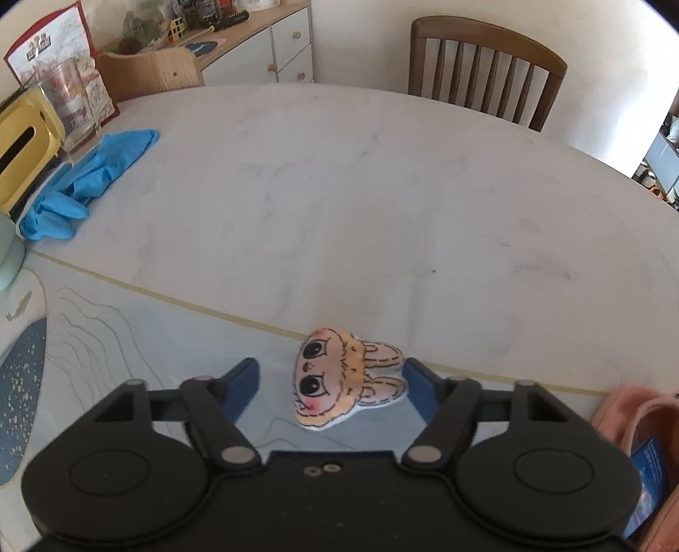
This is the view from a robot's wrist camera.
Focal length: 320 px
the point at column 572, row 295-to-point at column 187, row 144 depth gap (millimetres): 94
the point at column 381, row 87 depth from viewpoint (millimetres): 836
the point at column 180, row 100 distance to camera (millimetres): 337
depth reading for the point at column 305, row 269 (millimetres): 198
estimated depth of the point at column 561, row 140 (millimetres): 782
